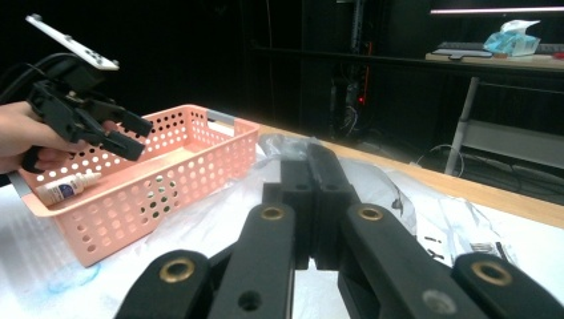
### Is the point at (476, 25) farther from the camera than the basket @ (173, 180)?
Yes.

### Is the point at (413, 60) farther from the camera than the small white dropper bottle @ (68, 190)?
Yes.

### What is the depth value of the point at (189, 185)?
It's 15.1 inches away.

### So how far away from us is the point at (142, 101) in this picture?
46.1 inches, roughly.

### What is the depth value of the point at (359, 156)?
22.4 inches from the camera.

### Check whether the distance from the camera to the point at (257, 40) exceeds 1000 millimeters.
Yes.

